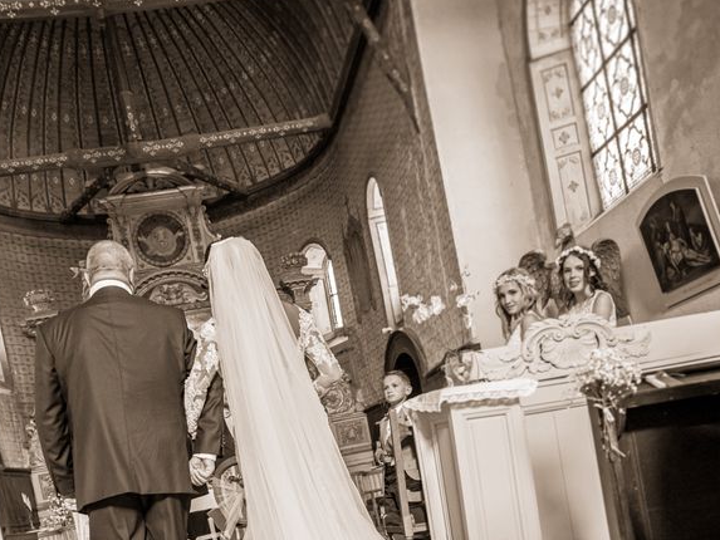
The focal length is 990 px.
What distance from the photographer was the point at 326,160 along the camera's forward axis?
711 inches

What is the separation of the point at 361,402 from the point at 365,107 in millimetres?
5135

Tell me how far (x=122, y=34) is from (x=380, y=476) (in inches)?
394

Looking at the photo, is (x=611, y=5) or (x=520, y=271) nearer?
(x=520, y=271)

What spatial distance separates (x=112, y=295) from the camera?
4.33 m

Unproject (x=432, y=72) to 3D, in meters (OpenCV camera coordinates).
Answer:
(0.84, -2.29, 11.40)

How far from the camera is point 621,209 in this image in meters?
9.04

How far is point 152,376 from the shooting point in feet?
14.0

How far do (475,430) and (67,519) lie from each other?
9.77m

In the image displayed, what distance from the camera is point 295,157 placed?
1931 centimetres

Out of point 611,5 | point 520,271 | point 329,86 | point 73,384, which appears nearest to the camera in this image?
point 73,384

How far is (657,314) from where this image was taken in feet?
27.0

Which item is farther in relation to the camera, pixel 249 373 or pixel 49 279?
pixel 49 279

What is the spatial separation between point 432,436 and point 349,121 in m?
10.9

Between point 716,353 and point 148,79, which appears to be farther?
point 148,79

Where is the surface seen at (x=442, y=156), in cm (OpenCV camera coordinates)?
(94, -129, 1122)

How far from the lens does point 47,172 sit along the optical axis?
63.0 feet

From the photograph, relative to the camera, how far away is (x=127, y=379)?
4.24 meters

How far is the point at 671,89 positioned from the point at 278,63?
12.1 metres

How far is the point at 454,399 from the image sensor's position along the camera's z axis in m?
5.31

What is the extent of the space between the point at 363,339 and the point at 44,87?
308 inches

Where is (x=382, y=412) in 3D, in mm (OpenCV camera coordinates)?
(370, 2331, 16125)

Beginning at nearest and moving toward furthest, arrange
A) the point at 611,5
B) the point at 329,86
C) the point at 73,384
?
the point at 73,384, the point at 611,5, the point at 329,86
